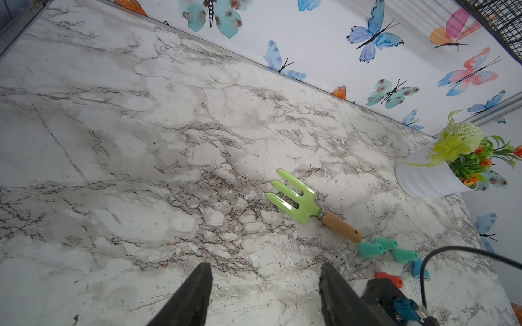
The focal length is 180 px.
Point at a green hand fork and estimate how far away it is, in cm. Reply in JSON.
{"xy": [307, 209], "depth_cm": 33.3}
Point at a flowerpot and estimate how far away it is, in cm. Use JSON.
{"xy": [425, 181], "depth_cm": 43.3}
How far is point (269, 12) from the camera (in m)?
0.38
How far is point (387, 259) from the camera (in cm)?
37.7
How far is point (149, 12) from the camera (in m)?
0.37
